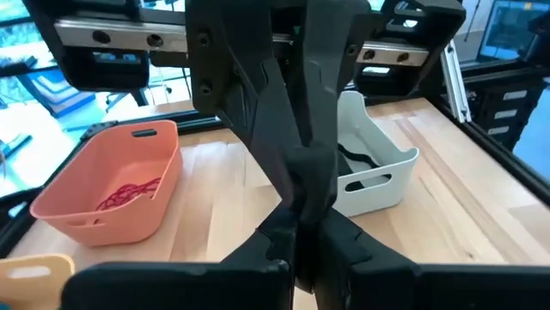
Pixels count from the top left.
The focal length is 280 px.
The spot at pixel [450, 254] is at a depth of 0.303 metres.
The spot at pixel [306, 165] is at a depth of 0.083 metres.
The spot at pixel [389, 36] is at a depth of 0.148 metres.
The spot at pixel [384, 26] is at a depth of 0.142 metres.
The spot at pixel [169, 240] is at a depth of 0.369 metres.
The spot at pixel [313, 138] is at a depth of 0.088 metres.
